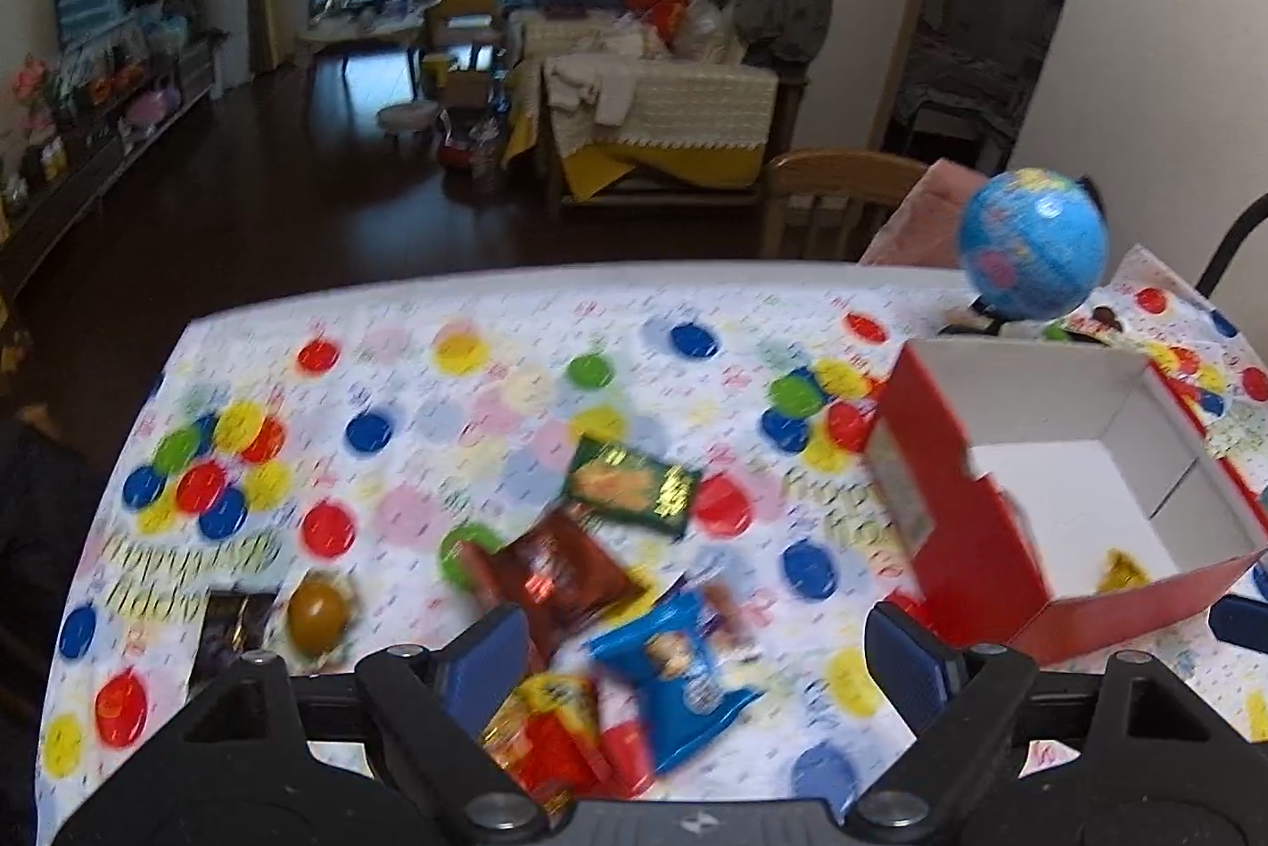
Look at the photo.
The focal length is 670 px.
Which is nearer to bumping into the top border of the picture: the red-and-yellow packet at 549,737 or the green packet at 631,484?
=> the green packet
If this photo were flipped horizontally, left to right, would the brown packet at 549,577 be on the right or left side of the round golden sweet?
=> left
If I crop a thin strip at a time from the left side, which of the green packet at 631,484 or the round golden sweet stays in the picture longer?
=> the green packet
A crop window is centered on the brown packet at 549,577. To re-center it on the dark packet at 224,631, which way should it slide, right or left?
=> left
Spin the picture a full turn in its own plane. Which side of the dark packet at 224,631 is the green packet at 631,484 on then, left or right?
=> right
